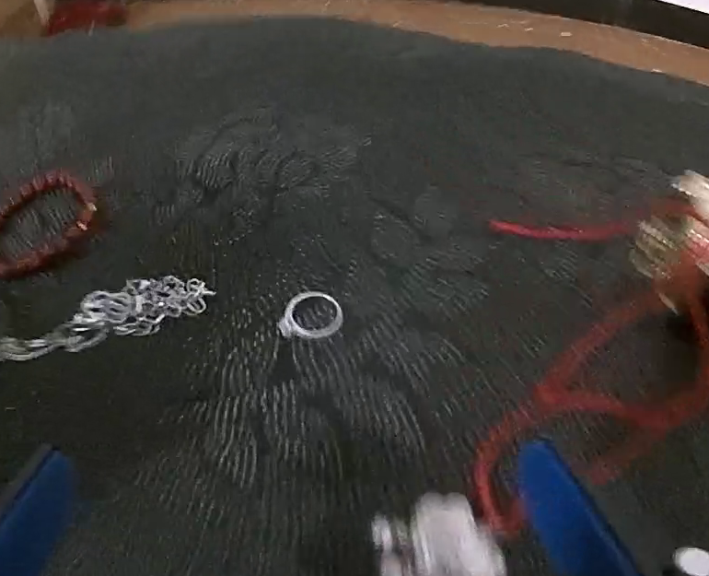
the point at (273, 450) observed depth (centimetres) ... 17.2
measured depth of the gold ornament at (690, 229) (centimetres) ... 17.1
the point at (248, 274) distance from the blurred white pendant at (441, 556) (centimetres) ... 12.8
distance the point at (3, 261) to the gold ornament at (690, 229) (centimetres) ... 28.6
the blurred white pendant at (441, 556) depth from viewpoint (centimetres) ... 14.7
the point at (691, 76) vs the point at (3, 261) depth delta (centimetres) ... 92.5
estimated depth of the point at (603, 69) (centimetres) ... 31.4
direct distance the point at (603, 69)–the point at (273, 450) (centimetres) ... 29.9
